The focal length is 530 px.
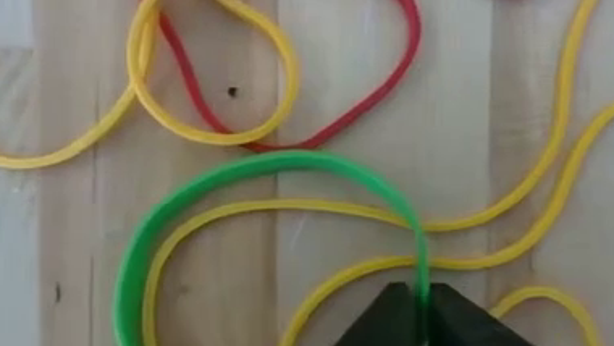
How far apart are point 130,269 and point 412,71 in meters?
0.066

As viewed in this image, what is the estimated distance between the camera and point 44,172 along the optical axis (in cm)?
10.1

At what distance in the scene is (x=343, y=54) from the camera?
10.4 cm

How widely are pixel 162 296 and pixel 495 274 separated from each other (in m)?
0.067

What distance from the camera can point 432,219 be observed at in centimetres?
10.5

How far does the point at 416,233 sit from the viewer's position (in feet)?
0.340

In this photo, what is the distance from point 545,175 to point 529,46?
27 mm

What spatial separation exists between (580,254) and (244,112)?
3.03 inches

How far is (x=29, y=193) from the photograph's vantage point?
0.101 m

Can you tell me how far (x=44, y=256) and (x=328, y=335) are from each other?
55 millimetres

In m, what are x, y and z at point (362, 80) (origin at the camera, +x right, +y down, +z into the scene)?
(0.011, -0.018, 0.104)

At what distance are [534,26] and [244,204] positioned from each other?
0.070 m

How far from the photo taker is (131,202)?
102 mm

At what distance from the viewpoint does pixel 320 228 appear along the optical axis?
104 mm

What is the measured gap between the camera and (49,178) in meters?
0.101

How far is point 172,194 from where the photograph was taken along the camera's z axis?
0.101m

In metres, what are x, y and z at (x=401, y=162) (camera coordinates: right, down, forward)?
(0.019, -0.002, 0.105)

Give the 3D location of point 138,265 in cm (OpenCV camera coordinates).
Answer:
(-3.1, 1.8, 10.1)
